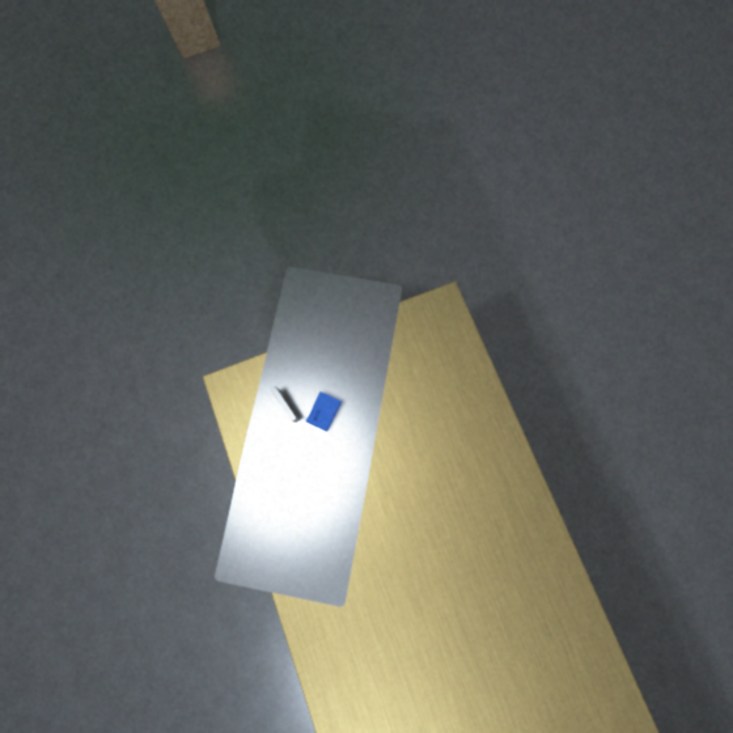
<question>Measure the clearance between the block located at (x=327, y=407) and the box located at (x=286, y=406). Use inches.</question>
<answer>0.5</answer>
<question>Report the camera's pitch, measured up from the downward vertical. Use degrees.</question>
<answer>11</answer>
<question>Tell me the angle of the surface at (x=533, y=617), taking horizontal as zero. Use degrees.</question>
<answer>0</answer>
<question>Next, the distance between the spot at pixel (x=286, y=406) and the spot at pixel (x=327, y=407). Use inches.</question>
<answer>3.0</answer>
